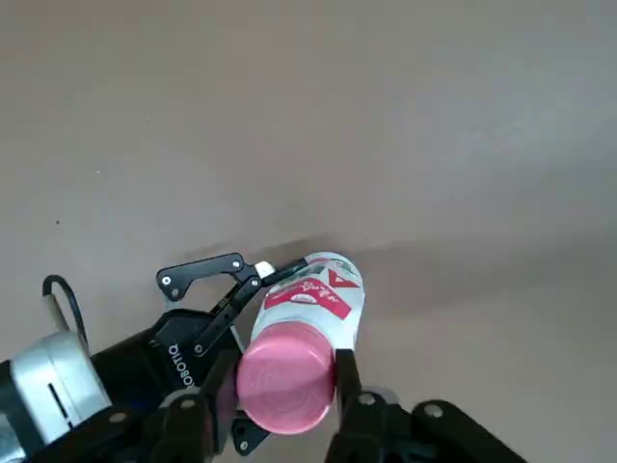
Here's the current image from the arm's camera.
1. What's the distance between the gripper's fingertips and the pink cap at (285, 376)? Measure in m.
0.017
